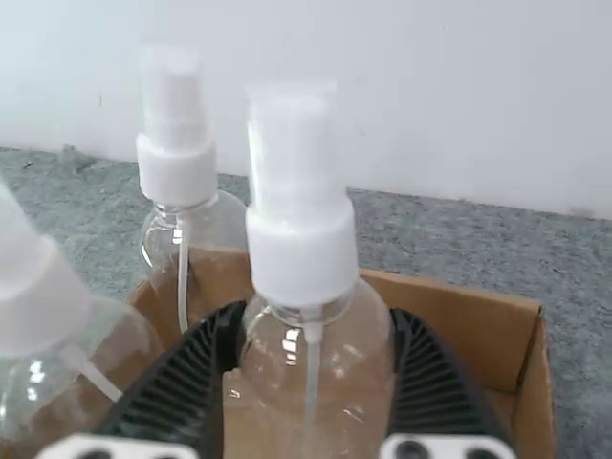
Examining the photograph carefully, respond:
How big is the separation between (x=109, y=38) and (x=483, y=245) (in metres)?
0.32

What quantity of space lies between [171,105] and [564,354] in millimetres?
209

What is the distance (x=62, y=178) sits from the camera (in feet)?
1.31

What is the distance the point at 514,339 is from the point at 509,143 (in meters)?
0.16

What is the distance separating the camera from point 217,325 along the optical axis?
0.11 m

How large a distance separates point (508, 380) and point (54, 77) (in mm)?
421

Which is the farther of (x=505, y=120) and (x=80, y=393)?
(x=505, y=120)

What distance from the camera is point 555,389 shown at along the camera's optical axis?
19.8 cm

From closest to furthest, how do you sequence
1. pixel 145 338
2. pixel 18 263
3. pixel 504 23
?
pixel 18 263, pixel 145 338, pixel 504 23

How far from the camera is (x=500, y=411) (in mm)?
185

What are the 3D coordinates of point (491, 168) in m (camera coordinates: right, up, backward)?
(0.123, 0.043, -0.300)

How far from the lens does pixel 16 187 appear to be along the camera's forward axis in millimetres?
390

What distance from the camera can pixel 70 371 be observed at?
0.11 metres

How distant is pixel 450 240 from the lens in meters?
0.28

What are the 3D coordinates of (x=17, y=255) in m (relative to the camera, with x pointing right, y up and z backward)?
(-0.062, -0.005, -0.090)

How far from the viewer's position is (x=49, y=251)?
0.10m

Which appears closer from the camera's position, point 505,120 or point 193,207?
point 193,207
